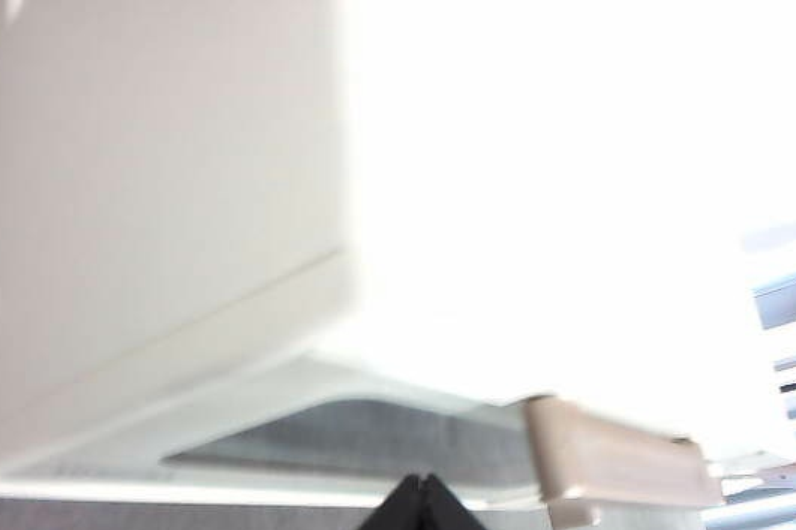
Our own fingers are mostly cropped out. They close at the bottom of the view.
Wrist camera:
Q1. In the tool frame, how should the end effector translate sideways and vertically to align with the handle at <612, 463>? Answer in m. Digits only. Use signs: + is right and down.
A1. [0.053, 0.024]

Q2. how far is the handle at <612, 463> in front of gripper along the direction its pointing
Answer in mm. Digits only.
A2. 65

